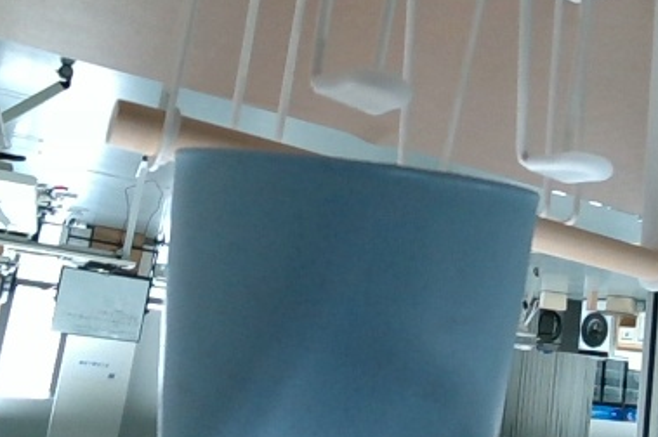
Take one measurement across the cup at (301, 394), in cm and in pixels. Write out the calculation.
Real size ≈ 6.3 cm
Opposite edges: (161, 385), (502, 408)
Apparent size = √((502 − 161)² + (408 − 385)²) = 342 px
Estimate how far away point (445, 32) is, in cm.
47.1
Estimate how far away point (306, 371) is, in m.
0.107
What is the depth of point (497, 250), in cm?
11.3
